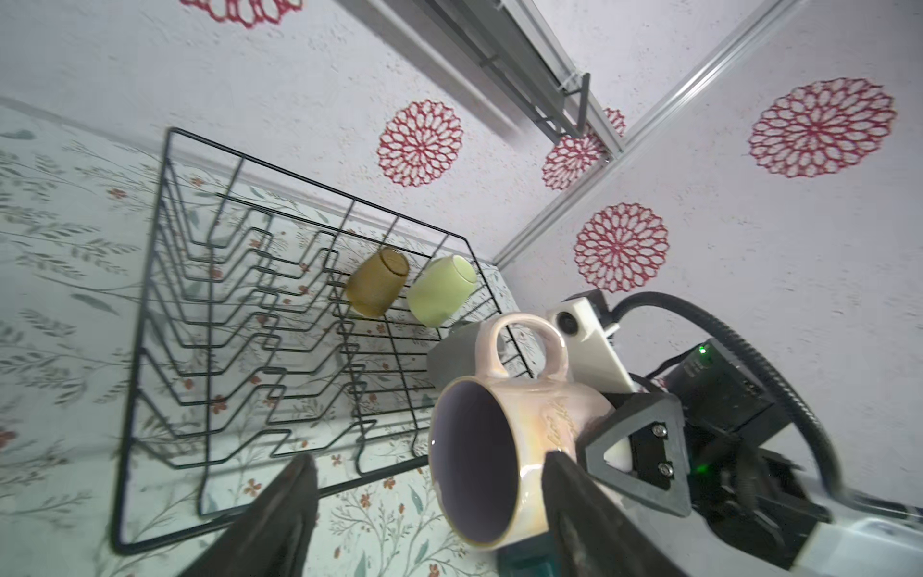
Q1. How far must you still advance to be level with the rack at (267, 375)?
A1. approx. 8.5 inches

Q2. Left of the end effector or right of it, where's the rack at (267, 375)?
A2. left

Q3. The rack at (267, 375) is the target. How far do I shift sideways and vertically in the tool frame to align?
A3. left by 7.0 inches, down by 6.0 inches

